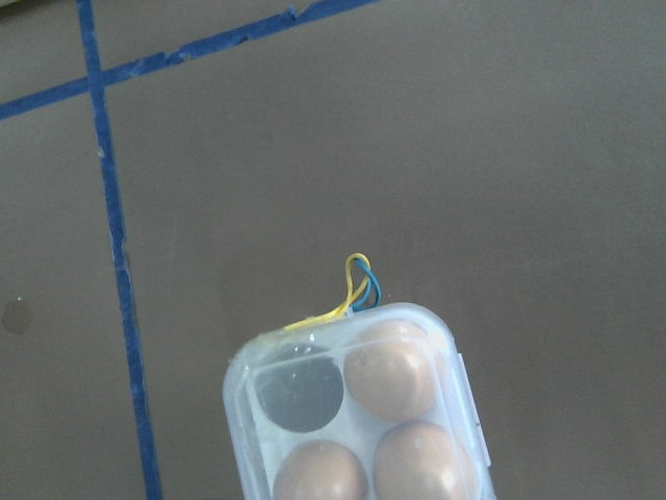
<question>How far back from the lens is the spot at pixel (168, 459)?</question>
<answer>about 27.8 centimeters</answer>
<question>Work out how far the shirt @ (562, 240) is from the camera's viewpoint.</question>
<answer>I can't see the shirt here.</answer>
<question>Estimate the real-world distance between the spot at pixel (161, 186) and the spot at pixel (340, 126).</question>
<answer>about 11.3 centimeters</answer>
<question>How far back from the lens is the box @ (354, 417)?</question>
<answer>about 22.9 centimeters</answer>
